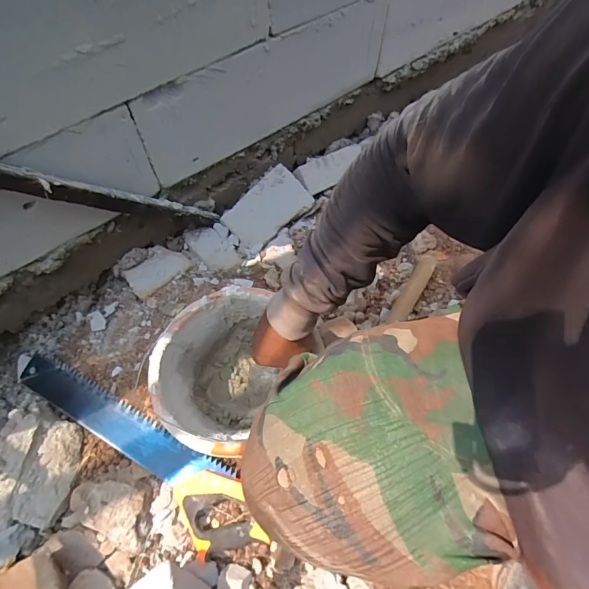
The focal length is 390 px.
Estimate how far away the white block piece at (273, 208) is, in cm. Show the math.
Edges: (236, 237), (299, 180)
Real span ~ 20.0 cm
Apparent span = sqrt((299 - 236)**2 + (237 - 180)**2) = 85 px
Depth = focal length * real span / apparent span = 390 * 20.0 / 85 = 91.8 cm
